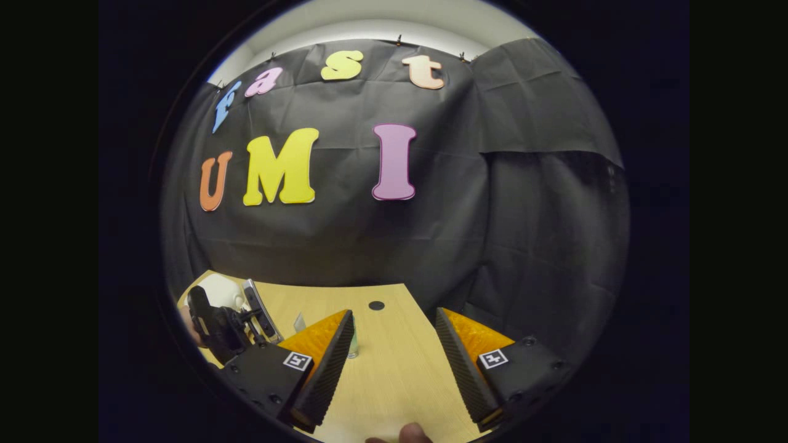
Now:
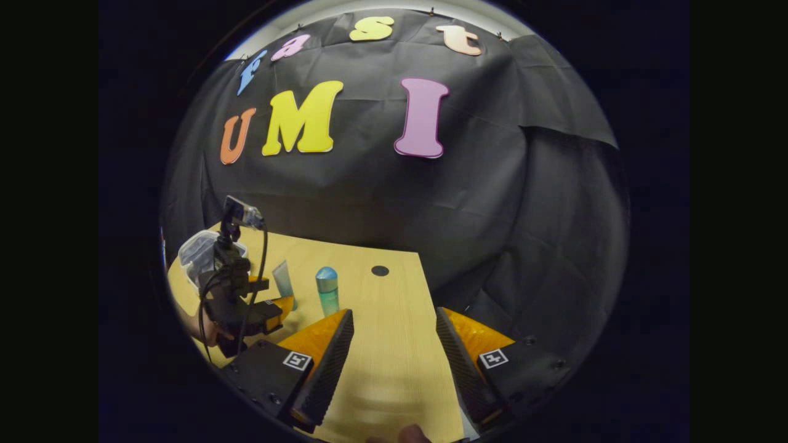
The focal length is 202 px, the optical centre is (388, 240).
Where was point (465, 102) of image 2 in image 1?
[431, 141]
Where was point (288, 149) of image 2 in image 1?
[270, 199]
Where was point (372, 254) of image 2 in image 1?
[365, 291]
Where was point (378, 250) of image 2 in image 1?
[370, 287]
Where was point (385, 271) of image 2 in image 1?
[381, 304]
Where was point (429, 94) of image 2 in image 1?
[399, 139]
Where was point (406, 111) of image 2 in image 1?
[380, 159]
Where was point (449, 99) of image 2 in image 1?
[417, 141]
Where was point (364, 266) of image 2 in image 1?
[360, 303]
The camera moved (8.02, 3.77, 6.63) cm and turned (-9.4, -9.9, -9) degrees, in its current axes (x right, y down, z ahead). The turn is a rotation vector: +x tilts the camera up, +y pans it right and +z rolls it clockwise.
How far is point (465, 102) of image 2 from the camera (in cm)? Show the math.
In image 1: (431, 141)
Lens distortion: too large to triangulate
Estimated depth ~ 53.1 cm
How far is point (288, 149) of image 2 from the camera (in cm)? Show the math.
In image 1: (270, 199)
Lens distortion: too large to triangulate
Estimated depth ~ 61.9 cm
